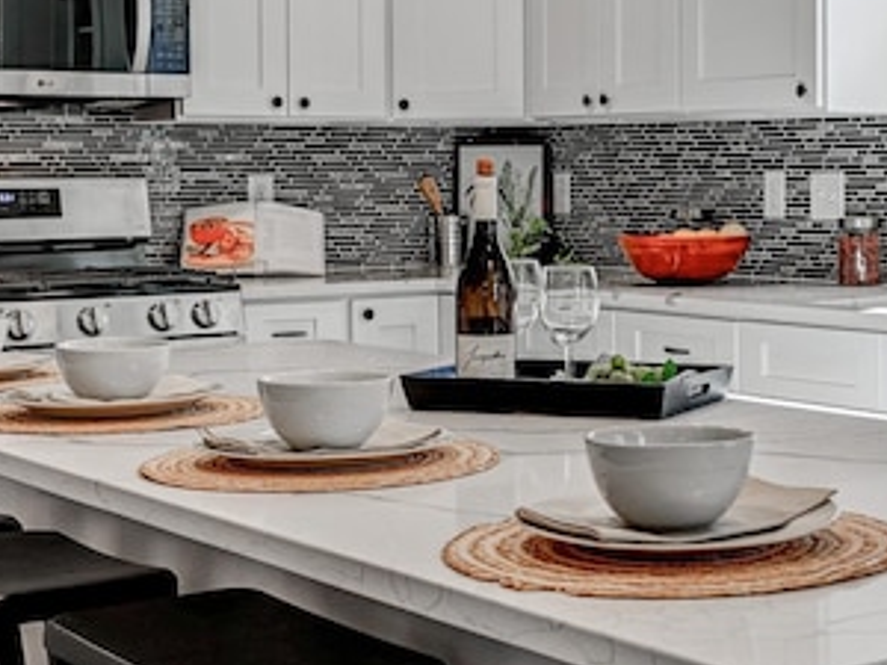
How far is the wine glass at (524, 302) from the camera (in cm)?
249.2
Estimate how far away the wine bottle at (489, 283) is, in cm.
263.5
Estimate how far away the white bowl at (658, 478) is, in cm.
155.4
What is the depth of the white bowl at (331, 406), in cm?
206.6
